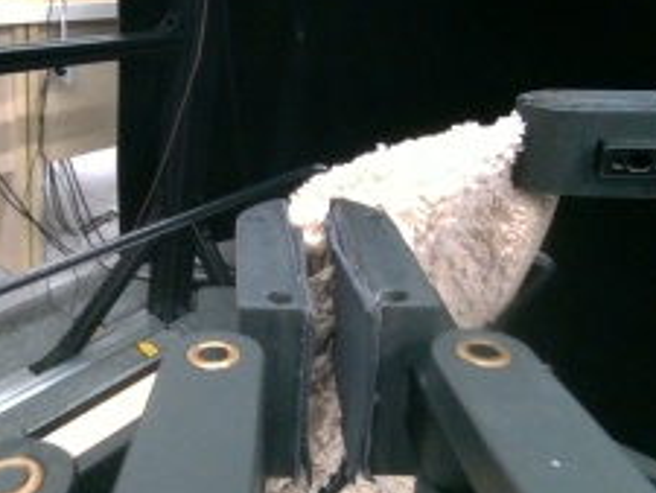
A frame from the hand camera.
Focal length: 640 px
Is the cloth at pixel <441, 205> nearer to the camera than the surface at <258, 351>, or the other way round? Answer: surface at <258, 351>
Is the surface at <441, 471> nearer to the camera than the surface at <68, 290>, or the other way round? Answer: surface at <441, 471>
Is the surface at <126, 223> nearer to the camera than the surface at <223, 299>, or the other way round? Answer: surface at <223, 299>
What's the distance between the surface at <126, 223> and the cloth at pixel <441, 205> in centimeters? Answer: 135.7
